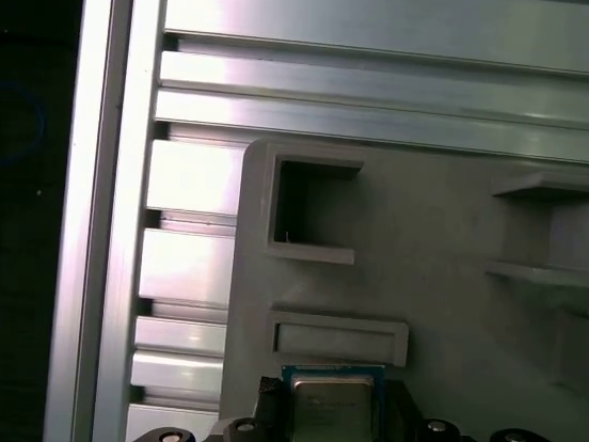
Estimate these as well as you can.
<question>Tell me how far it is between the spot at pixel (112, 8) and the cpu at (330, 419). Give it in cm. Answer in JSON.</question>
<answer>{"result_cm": 19.5}</answer>
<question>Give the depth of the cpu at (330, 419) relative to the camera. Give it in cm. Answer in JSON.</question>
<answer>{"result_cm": 14.5}</answer>
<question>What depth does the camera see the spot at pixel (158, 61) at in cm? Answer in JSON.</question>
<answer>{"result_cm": 19.3}</answer>
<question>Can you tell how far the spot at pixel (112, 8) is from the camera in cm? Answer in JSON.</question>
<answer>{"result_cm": 19.2}</answer>
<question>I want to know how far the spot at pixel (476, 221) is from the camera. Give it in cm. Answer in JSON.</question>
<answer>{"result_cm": 18.0}</answer>
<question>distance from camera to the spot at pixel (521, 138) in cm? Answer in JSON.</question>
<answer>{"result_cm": 18.6}</answer>
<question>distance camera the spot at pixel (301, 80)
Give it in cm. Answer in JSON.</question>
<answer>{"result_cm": 19.0}</answer>
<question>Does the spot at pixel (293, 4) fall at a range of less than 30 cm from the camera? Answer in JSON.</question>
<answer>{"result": true}</answer>
